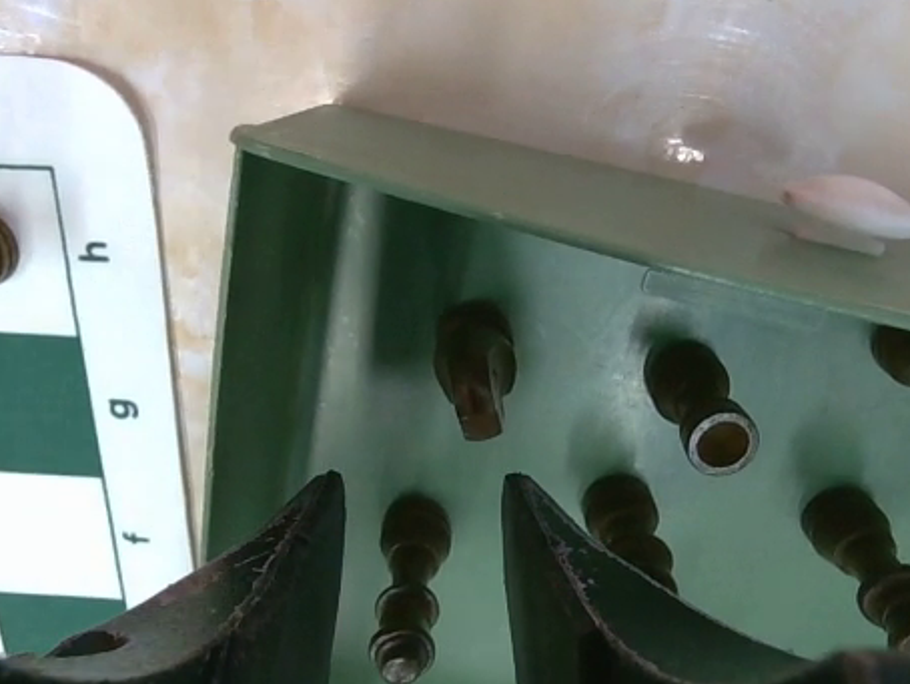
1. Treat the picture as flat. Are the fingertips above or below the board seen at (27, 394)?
The fingertips appear below the board seen at (27, 394) in the picture.
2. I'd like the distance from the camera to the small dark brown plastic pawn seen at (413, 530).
The depth is 7 inches.
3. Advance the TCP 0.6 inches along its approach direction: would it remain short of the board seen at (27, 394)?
yes
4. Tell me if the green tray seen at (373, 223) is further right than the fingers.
no
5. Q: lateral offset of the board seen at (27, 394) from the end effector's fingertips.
For the board seen at (27, 394): 4 inches to the left.
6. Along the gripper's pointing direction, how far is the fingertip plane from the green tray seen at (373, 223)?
It's 2 inches.
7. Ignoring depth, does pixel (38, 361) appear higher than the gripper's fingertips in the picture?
Yes.
